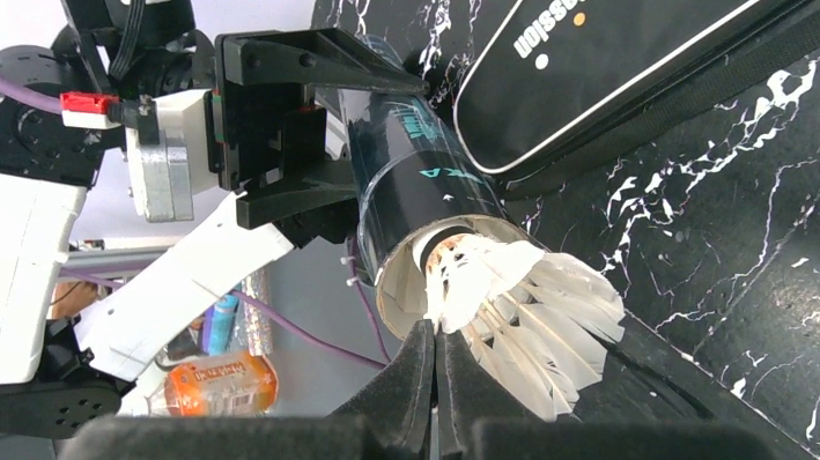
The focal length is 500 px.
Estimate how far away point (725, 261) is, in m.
0.313
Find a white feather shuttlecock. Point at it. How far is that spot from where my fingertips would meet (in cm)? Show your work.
Where the fingertips would meet: at (437, 333), depth ~ 14.9 cm
White feather shuttlecock: at (529, 302), depth ~ 17.7 cm
Forward = object depth - fingertip depth = 17.7 - 14.9 = 2.8 cm
Right of the fingertips ~ 3.2 cm
Down from the fingertips ~ -0.7 cm
Total distance = sqrt(forward**2 + right**2 + down**2) = sqrt(2.8**2 + 3.2**2 + (-0.7)**2) = 4.3 cm
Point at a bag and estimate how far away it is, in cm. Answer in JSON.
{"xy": [617, 58], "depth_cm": 33.6}
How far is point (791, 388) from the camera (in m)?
0.293
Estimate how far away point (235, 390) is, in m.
0.765
